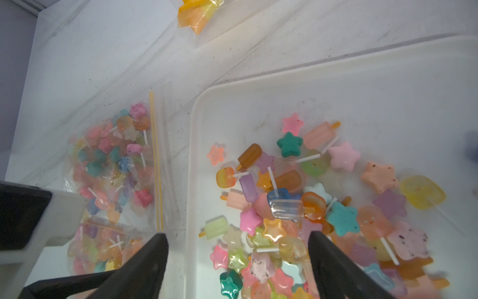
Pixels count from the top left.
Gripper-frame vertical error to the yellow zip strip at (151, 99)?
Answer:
Up: 3.4 centimetres.
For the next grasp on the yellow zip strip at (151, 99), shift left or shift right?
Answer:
Left.
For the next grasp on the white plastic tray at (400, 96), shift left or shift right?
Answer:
Right.
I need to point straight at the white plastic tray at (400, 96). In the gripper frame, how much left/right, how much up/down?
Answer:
Right: 14.1 centimetres; up: 6.0 centimetres.
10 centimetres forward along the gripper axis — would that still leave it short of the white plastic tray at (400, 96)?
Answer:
Nope.
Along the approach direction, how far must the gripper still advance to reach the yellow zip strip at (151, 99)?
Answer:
~19.4 centimetres.
